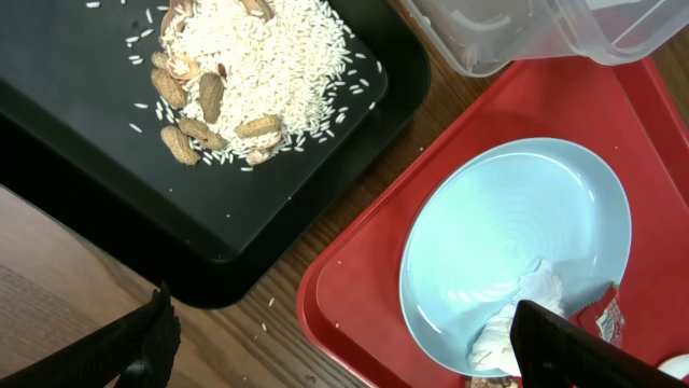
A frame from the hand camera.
If we only count the gripper's forward direction, how far is the black tray near (94, 171) from the fingertips?
0.113 m
tool tip to the white tissue near (491, 356), distance please
0.213 m
What's the approach-axis offset to the red snack wrapper from the fingertips?
0.122 m
how far till the fingertips are even with the red serving tray near (585, 102)
0.185 m
The red snack wrapper sideways from the fingers: how far?
right: 0.191 m
How far away is the light blue plate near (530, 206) from the hand's fingertips?
0.217 m
Which way, and how far, should the hand shift sideways to be centered on the red serving tray near (585, 102)?
right: 0.175 m
Up or down, in the image from the gripper's camera, to point the fingers at the red serving tray near (585, 102)?
up
